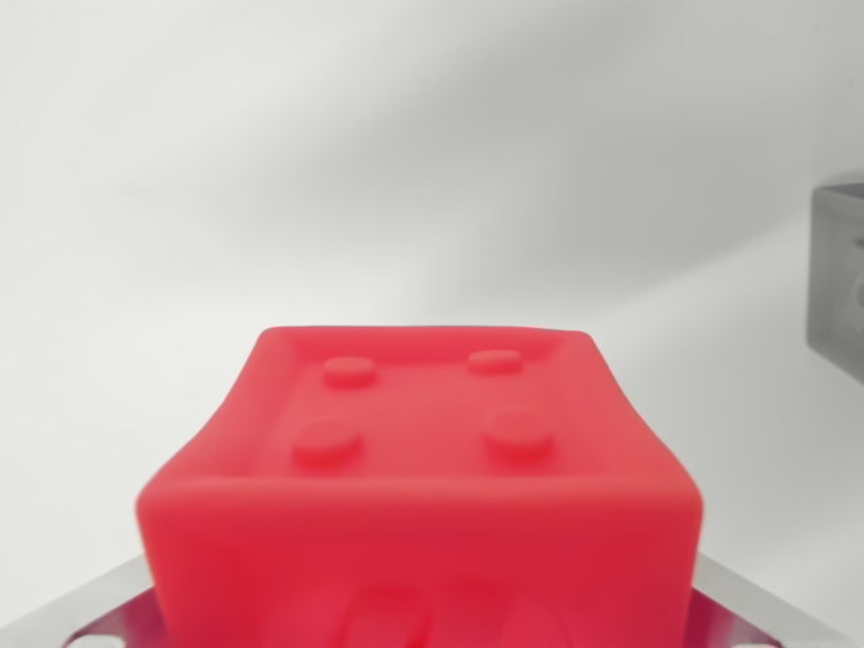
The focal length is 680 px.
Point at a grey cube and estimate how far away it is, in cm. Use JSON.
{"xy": [834, 320], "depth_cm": 21.5}
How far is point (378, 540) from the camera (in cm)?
7.0
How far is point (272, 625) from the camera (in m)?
0.075
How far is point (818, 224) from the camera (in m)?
0.218
